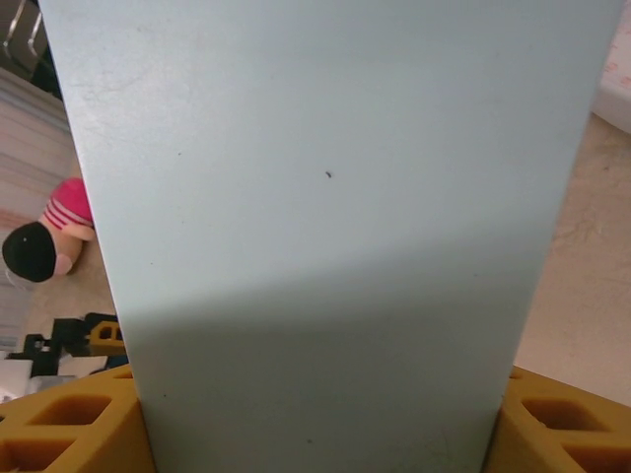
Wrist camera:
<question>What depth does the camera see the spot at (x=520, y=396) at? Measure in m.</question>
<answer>About 0.07 metres.</answer>
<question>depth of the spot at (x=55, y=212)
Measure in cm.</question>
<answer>The spot at (x=55, y=212) sits about 59 centimetres away.</answer>
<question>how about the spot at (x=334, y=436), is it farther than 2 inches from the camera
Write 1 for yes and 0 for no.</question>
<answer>1</answer>
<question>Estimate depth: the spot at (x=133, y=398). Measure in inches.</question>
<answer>The depth is 3 inches.</answer>
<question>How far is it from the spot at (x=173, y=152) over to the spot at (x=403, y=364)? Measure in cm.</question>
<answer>Estimated: 5 centimetres.</answer>
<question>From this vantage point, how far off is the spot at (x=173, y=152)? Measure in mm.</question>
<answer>Roughly 51 millimetres.</answer>
